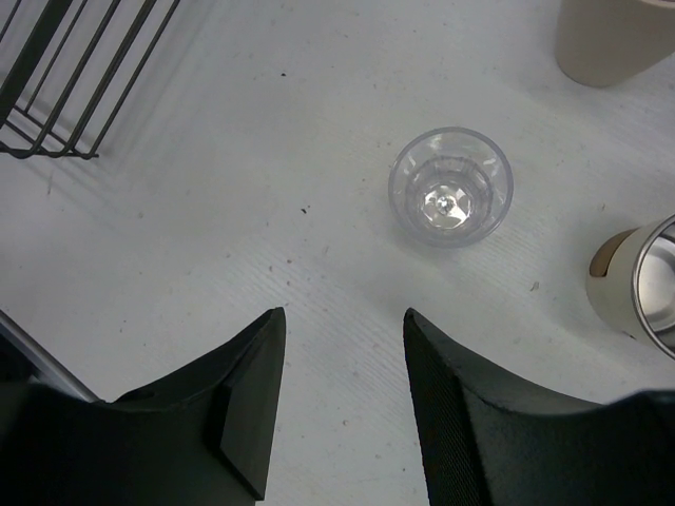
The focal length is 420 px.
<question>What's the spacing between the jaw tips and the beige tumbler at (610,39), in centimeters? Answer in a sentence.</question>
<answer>The beige tumbler at (610,39) is located 19.0cm from the end effector's fingertips.</answer>
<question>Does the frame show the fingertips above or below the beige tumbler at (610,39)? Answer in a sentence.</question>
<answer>The fingertips appear below the beige tumbler at (610,39) in the frame.</answer>
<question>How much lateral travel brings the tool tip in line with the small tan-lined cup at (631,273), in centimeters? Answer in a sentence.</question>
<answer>In the left-right direction, the small tan-lined cup at (631,273) is displaced from the claw by 13.2cm right.</answer>
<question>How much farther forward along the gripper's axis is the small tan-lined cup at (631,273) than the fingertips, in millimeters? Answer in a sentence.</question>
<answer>Depth-wise, along the approach, the small tan-lined cup at (631,273) lies in front of the fingers by 34mm.</answer>
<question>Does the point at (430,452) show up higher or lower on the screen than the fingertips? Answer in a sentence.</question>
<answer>In the picture, the point at (430,452) appears lower than the fingertips.</answer>
